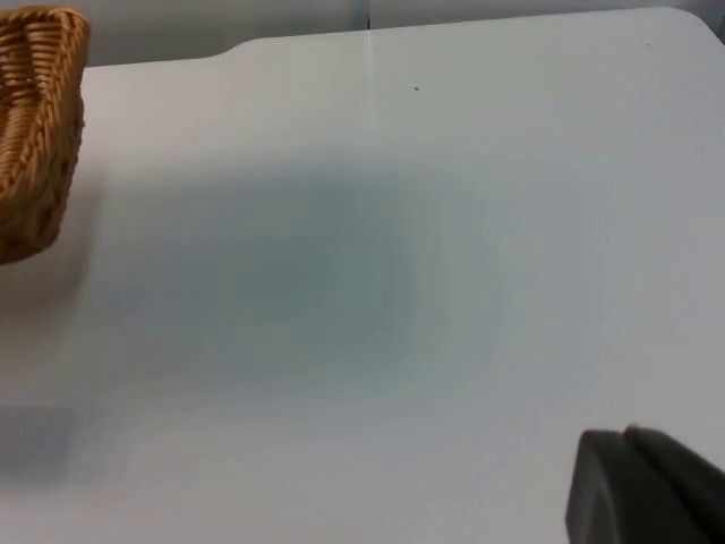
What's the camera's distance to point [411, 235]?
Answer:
~53.6 centimeters
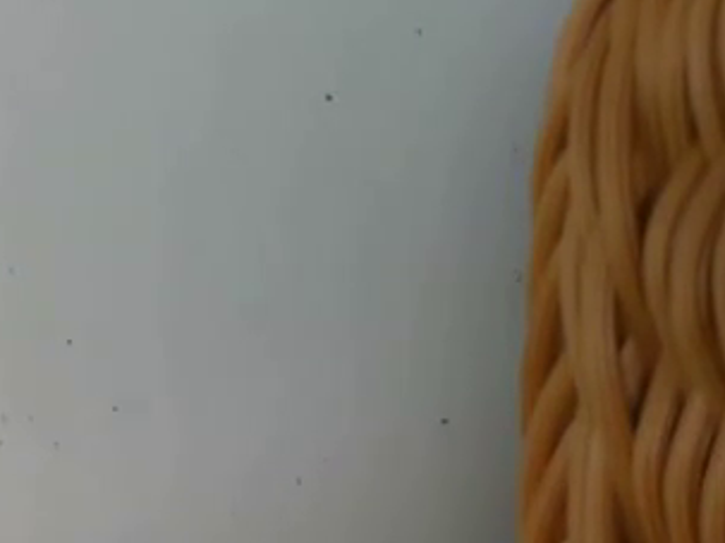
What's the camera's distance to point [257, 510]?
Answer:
~21.0 centimeters
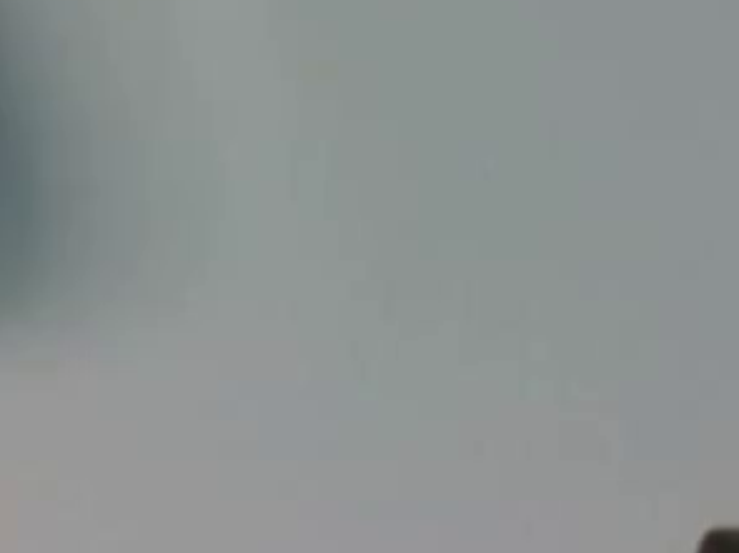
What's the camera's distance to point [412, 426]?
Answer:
~45.1 centimeters
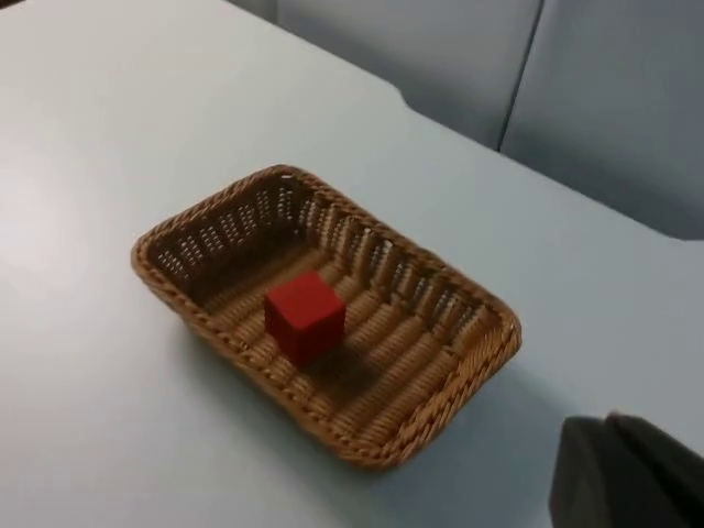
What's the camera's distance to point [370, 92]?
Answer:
~83.5 centimeters
